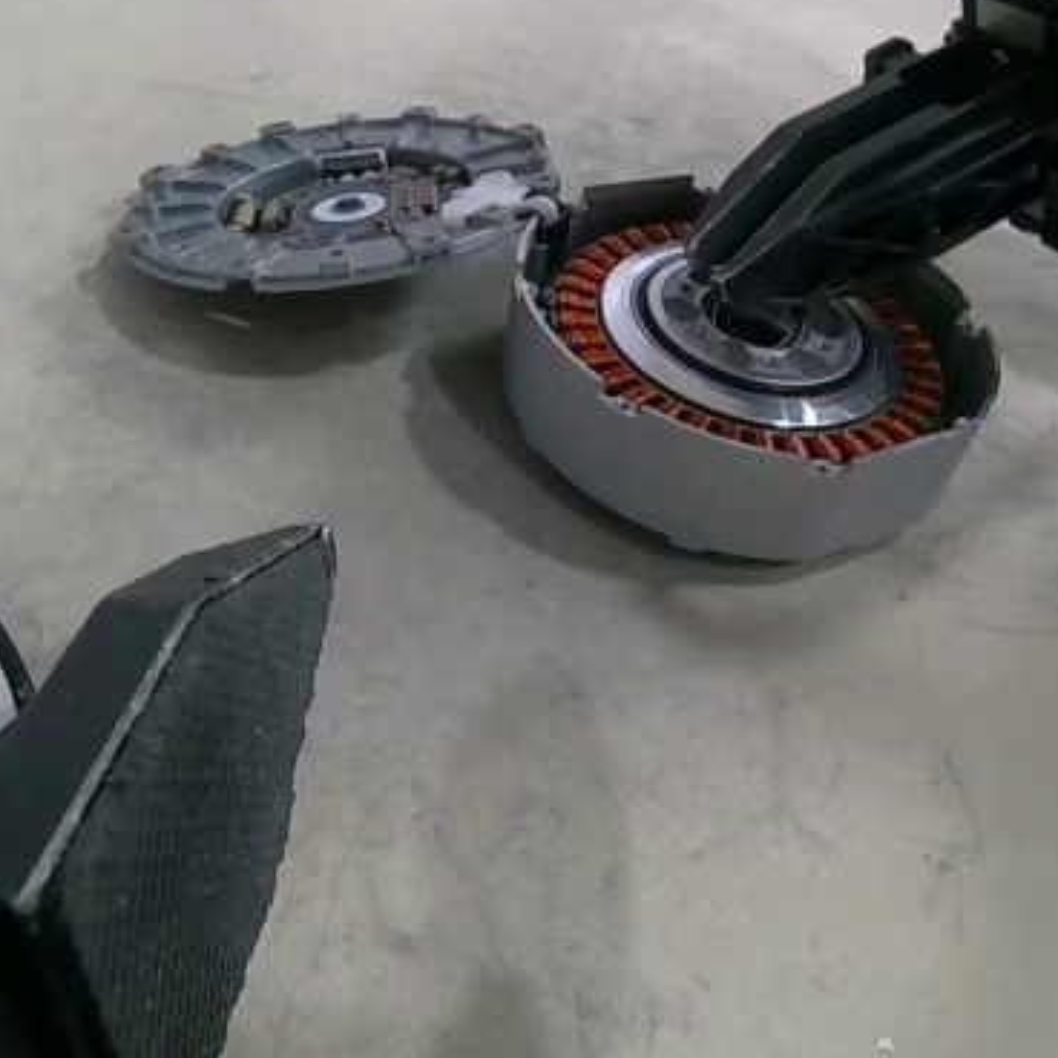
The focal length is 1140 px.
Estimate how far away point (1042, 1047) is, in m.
0.145
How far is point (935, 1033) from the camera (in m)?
0.144
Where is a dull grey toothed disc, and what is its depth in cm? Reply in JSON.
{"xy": [326, 205], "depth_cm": 23.8}
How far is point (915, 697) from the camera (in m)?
0.186
